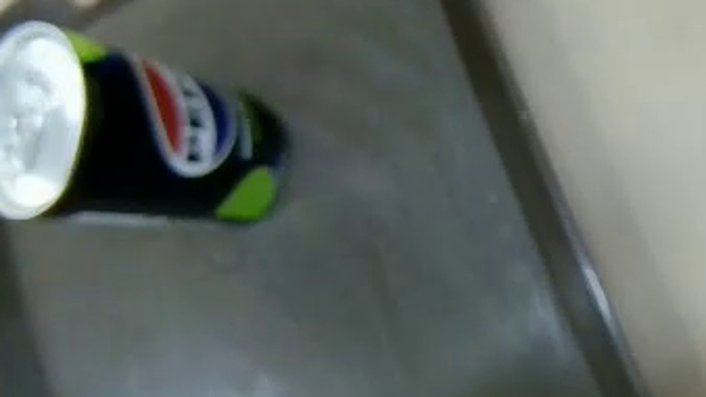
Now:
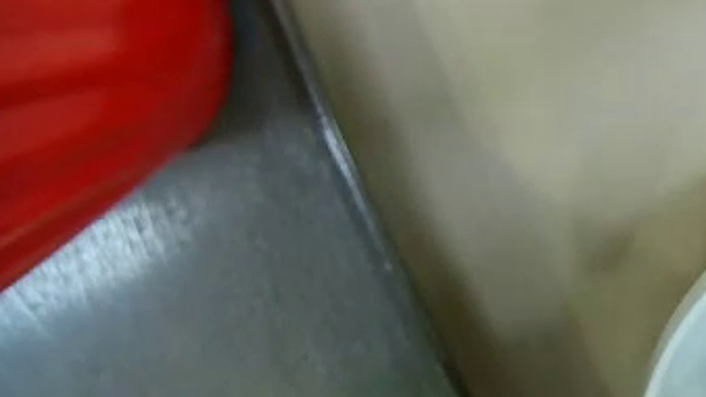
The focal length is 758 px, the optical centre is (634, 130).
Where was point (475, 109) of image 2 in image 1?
[692, 313]
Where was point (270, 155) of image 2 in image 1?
[541, 349]
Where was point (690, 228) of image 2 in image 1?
out of view
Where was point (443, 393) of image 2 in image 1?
out of view
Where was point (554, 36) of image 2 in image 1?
out of view
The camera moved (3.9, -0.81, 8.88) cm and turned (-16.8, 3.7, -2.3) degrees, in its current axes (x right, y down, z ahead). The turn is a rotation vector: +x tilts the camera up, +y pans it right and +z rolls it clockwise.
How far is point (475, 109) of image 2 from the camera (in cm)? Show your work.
Same point in image 1: (692, 313)
Lens distortion: small
Corrected for the turn = (692, 313) rotated by (16.8, -3.7, 2.3) degrees = (639, 88)
Parallax in x = 639 - 475 = 164 px
Pixels from centre = 639 - 634 = 5 px
Depth = (focal length * move right - pixels from centre * move ahead) / parallax = (758 * 3.9 - 5 * 8.88) / 164 = (2956.2 - 44.4) / 164 = 2911.8 / 164 = 17.8 cm
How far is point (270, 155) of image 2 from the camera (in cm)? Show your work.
Same point in image 1: (541, 349)
Lens distortion: too large to triangulate
Depth by eye ~ 17.0 cm
